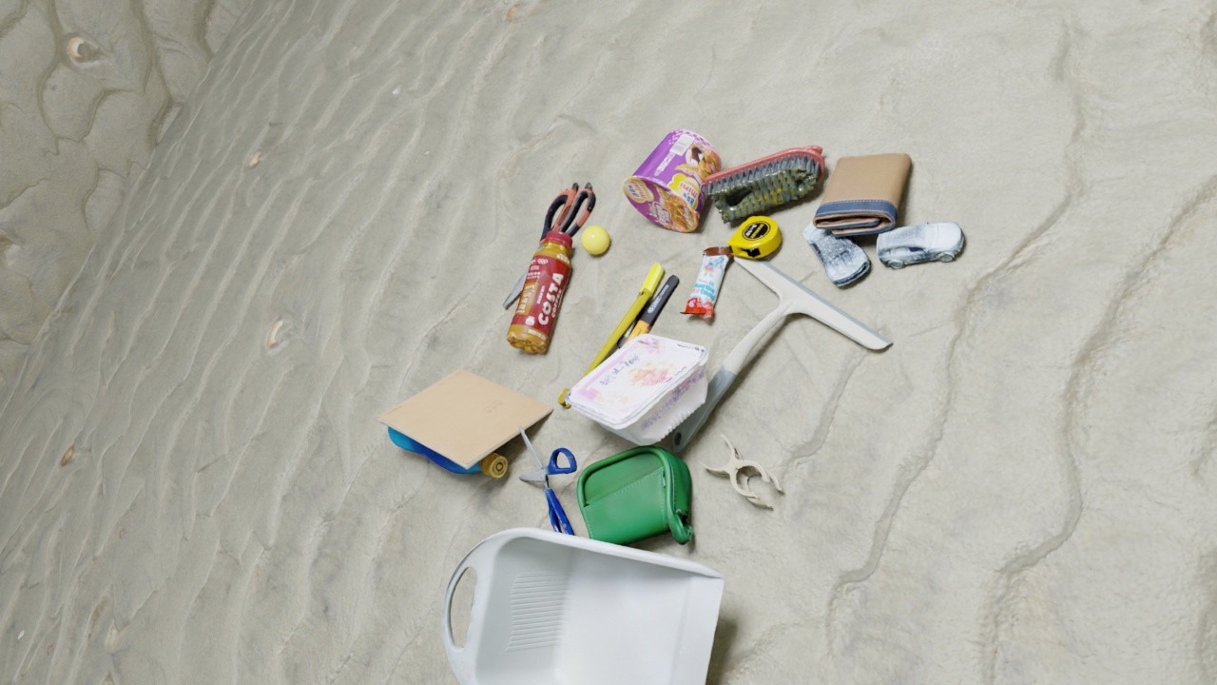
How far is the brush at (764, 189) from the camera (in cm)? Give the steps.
Opposite edges: (708, 197), (824, 158)
Actual size across the line of sight ≈ 15.1 cm
Size in the image = √((824 − 708)² + (197 − 158)²) = 122 px
Focal length ≈ 870 px
Distance = focal length × actual size ÷ size in the image = 870 × 15.1 ÷ 122 = 107.7 cm
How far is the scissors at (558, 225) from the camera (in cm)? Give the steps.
Opposite edges: (595, 198), (502, 304)
Actual size across the line of sight ≈ 21.2 cm
Size in the image = √((595 − 502)² + (304 − 198)²) = 141 px
Distance = focal length × actual size ÷ size in the image = 870 × 21.2 ÷ 141 = 130.8 cm
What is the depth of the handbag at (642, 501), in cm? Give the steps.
Opposite edges: (576, 495), (691, 495)
Actual size across the line of sight ≈ 13.0 cm
Size in the image = 691 − 576 = 115 px
Distance = focal length × actual size ÷ size in the image = 870 × 13.0 ÷ 115 = 98.3 cm
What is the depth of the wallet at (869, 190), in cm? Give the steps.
Opposite edges: (815, 225), (909, 156)
Actual size across the line of sight ≈ 13.2 cm
Size in the image = √((909 − 815)² + (225 − 156)²) = 117 px
Distance = focal length × actual size ÷ size in the image = 870 × 13.2 ÷ 117 = 98.2 cm
